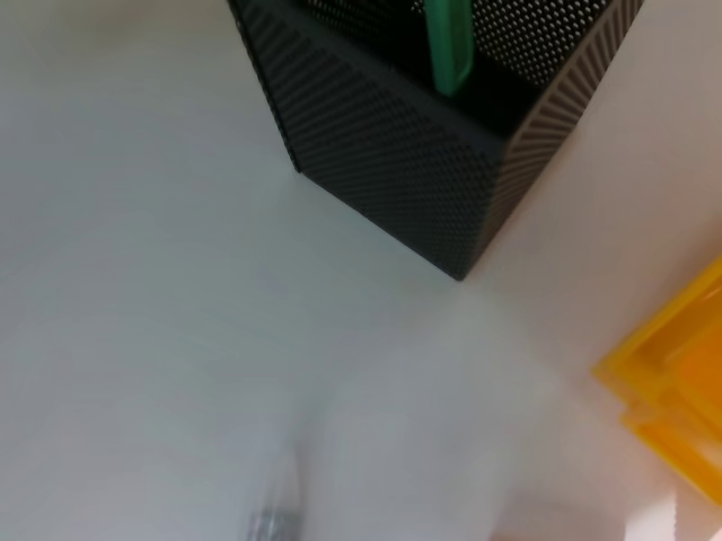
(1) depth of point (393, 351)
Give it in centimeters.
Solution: 22.0
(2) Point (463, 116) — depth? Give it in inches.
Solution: 4.8
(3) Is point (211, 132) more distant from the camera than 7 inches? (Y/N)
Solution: Y.
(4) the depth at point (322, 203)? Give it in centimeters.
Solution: 23.5
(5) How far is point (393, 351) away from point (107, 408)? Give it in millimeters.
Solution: 93
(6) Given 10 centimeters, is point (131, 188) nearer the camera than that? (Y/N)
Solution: N.
